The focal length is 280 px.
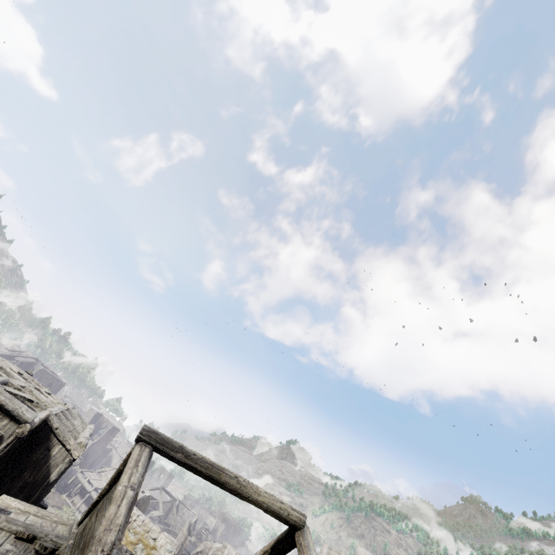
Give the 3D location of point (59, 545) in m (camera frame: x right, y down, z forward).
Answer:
(-5.58, 6.87, 7.10)

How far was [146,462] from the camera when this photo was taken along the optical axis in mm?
6383

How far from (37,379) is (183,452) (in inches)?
2367

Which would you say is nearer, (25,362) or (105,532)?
(105,532)

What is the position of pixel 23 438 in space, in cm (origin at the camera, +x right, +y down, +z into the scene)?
(-996, 632, 1090)

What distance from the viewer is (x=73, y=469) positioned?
1801 inches

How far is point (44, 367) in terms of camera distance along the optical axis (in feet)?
165

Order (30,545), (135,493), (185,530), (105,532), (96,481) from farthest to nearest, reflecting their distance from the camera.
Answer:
1. (96,481)
2. (185,530)
3. (30,545)
4. (135,493)
5. (105,532)

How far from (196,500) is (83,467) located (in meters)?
29.4

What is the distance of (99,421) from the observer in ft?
204

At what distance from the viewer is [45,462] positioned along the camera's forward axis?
478 inches

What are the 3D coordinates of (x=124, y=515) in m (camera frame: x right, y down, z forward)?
(-2.73, 4.25, 4.96)

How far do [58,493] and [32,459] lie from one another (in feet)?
122

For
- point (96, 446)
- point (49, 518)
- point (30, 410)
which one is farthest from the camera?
point (96, 446)

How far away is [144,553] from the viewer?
56.3 feet

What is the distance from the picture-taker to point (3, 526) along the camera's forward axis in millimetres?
6793

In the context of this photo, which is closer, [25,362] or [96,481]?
[96,481]

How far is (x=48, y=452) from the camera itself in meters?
12.3

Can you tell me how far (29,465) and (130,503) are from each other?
10.9 metres

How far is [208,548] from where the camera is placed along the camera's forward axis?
103 feet

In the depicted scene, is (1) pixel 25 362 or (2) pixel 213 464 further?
(1) pixel 25 362

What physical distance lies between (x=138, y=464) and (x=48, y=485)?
10.0m

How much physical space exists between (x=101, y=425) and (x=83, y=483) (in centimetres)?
2740
